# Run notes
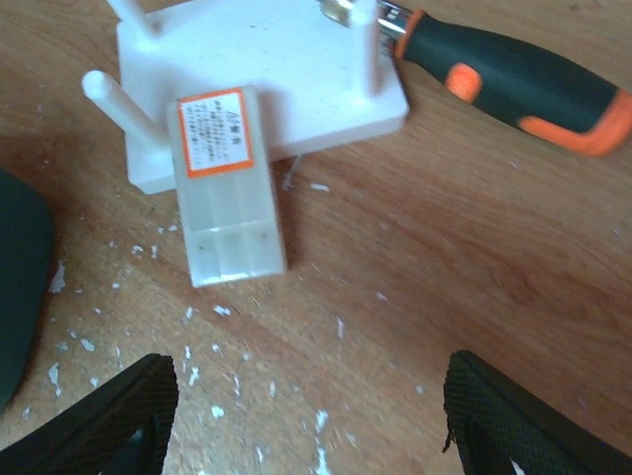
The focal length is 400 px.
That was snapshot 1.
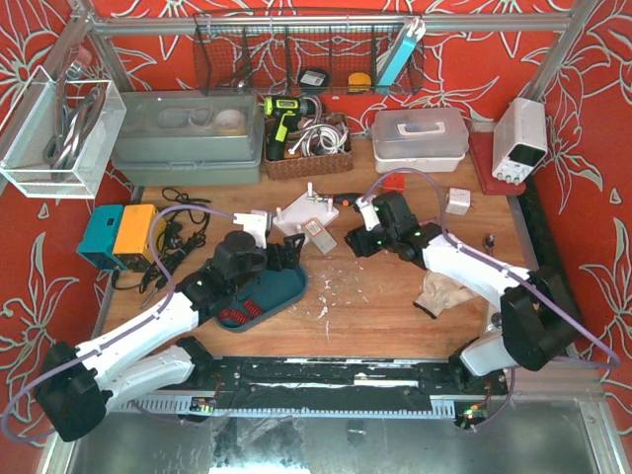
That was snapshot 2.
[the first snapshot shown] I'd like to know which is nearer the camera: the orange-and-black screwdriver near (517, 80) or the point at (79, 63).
The orange-and-black screwdriver near (517, 80).

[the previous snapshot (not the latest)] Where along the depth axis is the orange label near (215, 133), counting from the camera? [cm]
Around 20.2cm.

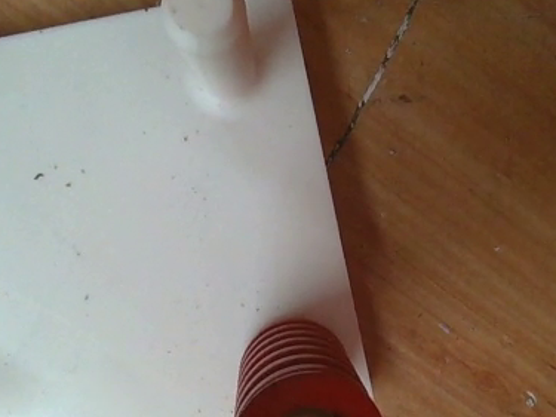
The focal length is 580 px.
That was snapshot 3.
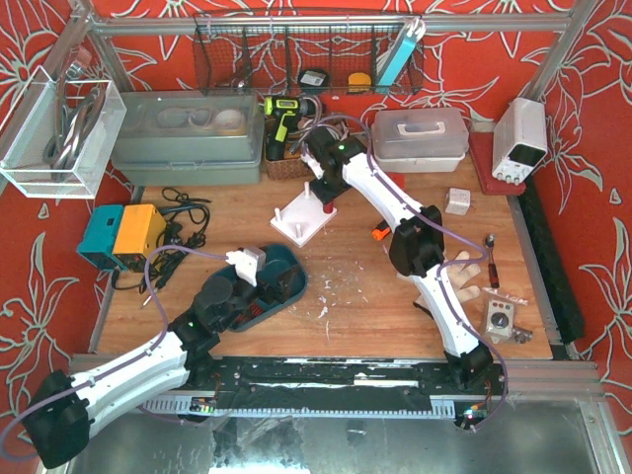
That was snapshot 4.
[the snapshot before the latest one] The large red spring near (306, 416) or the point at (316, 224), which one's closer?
The large red spring near (306, 416).

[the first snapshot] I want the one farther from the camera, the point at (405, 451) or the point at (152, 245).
The point at (152, 245).

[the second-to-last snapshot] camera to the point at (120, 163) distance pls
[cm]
Around 15.3cm.

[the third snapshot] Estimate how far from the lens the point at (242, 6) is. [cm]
Around 9.7cm.

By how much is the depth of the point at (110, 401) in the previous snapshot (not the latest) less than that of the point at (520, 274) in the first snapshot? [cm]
4.5cm.

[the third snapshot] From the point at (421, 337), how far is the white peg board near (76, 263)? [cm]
Around 10.1cm.

